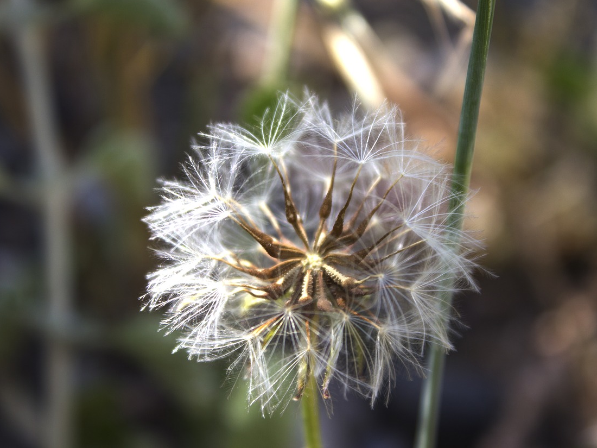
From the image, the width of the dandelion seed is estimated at 4.3 centimeters.
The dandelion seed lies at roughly 12.7 centimeters from the camera.
